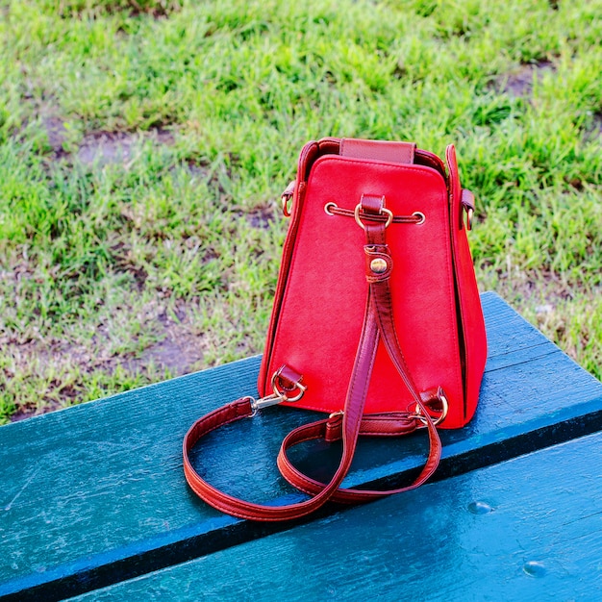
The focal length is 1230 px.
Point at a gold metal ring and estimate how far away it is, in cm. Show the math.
Position in the image: (382, 212)
Edge pixels: (353, 215), (392, 216)
Size in pixels = sqrt((392 - 353)**2 + (216 - 215)**2) = 39 px
True size ~ 3.4 cm
Depth = focal length * true size / size in pixels = 1230 * 3.4 / 39 = 107.2 cm
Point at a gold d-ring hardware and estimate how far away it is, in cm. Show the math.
Position in the image: (275, 396)
Edge pixels: (251, 405), (305, 386)
Size in pixels = sqrt((305 - 251)**2 + (405 - 386)**2) = 57 px
True size ~ 5.3 cm
Depth = focal length * true size / size in pixels = 1230 * 5.3 / 57 = 114.4 cm
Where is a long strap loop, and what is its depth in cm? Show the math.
Position in the image: (350, 413)
Edge pixels: (249, 517), (390, 261)
Size in pixels = sqrt((390 - 249)**2 + (517 - 261)**2) = 292 px
True size ~ 25.7 cm
Depth = focal length * true size / size in pixels = 1230 * 25.7 / 292 = 108.3 cm
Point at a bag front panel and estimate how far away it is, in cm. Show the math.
Position in the image: (344, 289)
Edge pixels: (367, 413), (371, 161)
Size in pixels = sqrt((371 - 367)**2 + (413 - 161)**2) = 252 px
True size ~ 22.6 cm
Depth = focal length * true size / size in pixels = 1230 * 22.6 / 252 = 110.3 cm
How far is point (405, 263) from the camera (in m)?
1.089
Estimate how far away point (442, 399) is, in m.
1.114
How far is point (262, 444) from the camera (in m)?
1.124
